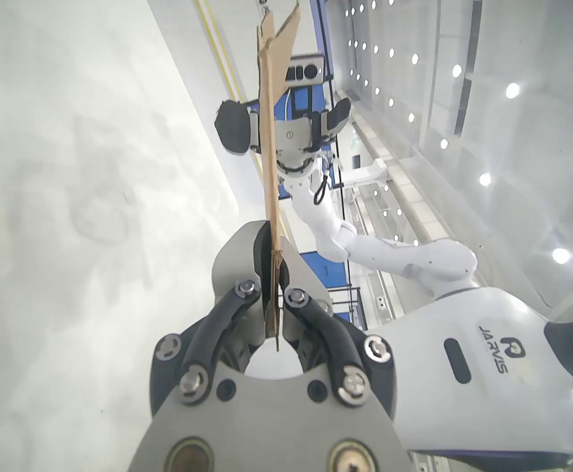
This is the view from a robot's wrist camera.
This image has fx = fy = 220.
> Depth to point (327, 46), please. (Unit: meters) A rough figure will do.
2.21 m from the camera.
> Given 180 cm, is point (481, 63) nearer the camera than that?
No
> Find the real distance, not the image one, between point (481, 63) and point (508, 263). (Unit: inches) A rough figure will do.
I'd say 139 in.
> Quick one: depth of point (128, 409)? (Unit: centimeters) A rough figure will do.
Its depth is about 25 cm.
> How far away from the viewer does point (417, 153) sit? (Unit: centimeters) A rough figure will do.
The camera is 515 cm from point (417, 153).
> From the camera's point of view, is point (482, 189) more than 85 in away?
Yes
